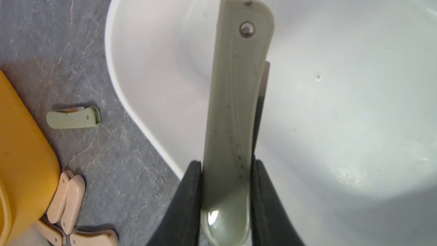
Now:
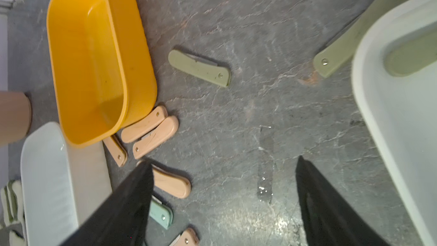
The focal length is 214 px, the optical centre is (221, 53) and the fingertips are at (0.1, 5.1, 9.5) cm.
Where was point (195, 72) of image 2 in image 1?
[71, 124]
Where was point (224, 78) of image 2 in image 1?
[91, 118]
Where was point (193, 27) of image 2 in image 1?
[57, 81]
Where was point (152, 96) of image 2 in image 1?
[51, 167]
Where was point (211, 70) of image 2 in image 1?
[80, 116]
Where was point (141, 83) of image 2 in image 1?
[27, 162]
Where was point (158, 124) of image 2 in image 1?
[67, 190]
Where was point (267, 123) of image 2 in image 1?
[141, 141]
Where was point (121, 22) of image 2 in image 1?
out of view
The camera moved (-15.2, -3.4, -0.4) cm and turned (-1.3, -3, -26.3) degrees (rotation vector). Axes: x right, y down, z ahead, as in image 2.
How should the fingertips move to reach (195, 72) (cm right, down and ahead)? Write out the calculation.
Same point in image 1: (71, 124)
Lens distortion: small
Corrected for the turn = (71, 124) rotated by (1.3, 3, 26.3) degrees = (73, 48)
Shift in x = 73 - 195 = -122 px
Pixels from centre = 73 - 221 = -148 px
Depth = (focal length · move right - pixels from centre · move ahead) / shift = (214 · (-15.2) - (-148) · (-0.4)) / (-122) = (-3252.8 - 59.2) / (-122) = -3312 / (-122) = 27.1 cm
Right of the camera = (x - centre x) · depth / focal length = (195 - 221) · 27.1 / 214 = -3.3 cm
Down from the camera = (y - centre y) · depth / focal length = (72 - 53) · 27.1 / 214 = 2.4 cm
From the fingertips = (right, down, depth) - fingertips = (-3.3, 2.4, 27.1) - (0.1, 5.1, 9.5) = (-3.4, -2.7, 17.6) cm
Would closing now pinch that exact spot? no
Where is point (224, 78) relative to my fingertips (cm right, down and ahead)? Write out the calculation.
Same point in image 1: (91, 118)
Lens distortion: small
Corrected for the turn = (91, 118) rotated by (1.3, 3, 26.3) degrees = (92, 52)
Shift in x = 92 - 224 = -132 px
Pixels from centre = 92 - 221 = -129 px
Depth = (focal length · move right - pixels from centre · move ahead) / shift = (214 · (-15.2) - (-129) · (-0.4)) / (-132) = (-3252.8 - 51.6) / (-132) = -3304.4 / (-132) = 25.0 cm
Right of the camera = (x - centre x) · depth / focal length = (224 - 221) · 25.0 / 214 = 0.4 cm
Down from the camera = (y - centre y) · depth / focal length = (78 - 53) · 25.0 / 214 = 2.9 cm
From the fingertips = (right, down, depth) - fingertips = (0.4, 2.9, 25.0) - (0.1, 5.1, 9.5) = (0.3, -2.2, 15.5) cm
Would closing now pinch that exact spot? no
